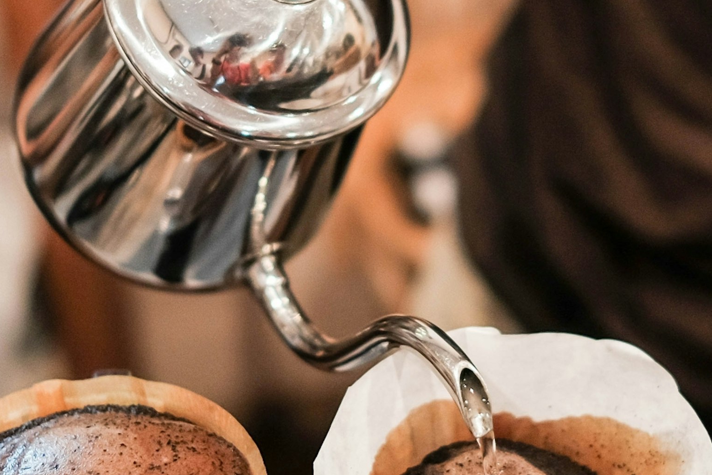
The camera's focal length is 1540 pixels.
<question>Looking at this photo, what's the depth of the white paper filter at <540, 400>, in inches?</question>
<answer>19.7 inches</answer>
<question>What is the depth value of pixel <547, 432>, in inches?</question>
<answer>19.9 inches</answer>
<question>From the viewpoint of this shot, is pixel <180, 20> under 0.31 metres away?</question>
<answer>no</answer>
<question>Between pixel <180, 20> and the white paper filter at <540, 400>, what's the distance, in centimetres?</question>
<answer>16.7 centimetres</answer>
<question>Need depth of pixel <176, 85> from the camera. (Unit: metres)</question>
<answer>0.465 metres</answer>
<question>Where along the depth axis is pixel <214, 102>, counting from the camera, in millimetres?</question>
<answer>467 millimetres</answer>
